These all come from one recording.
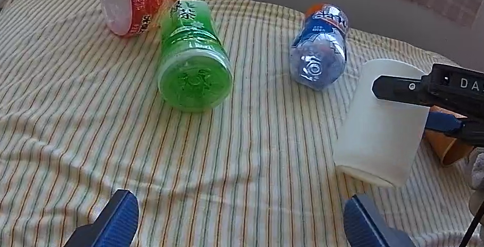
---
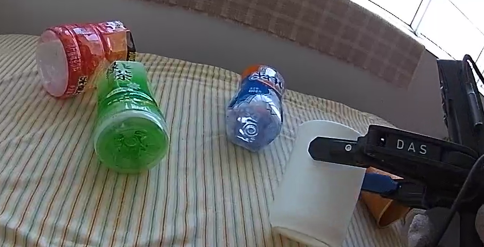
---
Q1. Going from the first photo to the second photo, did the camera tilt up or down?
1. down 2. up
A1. 2

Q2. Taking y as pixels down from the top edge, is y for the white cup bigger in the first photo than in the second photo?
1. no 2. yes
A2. 1

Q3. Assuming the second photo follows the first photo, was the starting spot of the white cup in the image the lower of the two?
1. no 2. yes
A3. 1

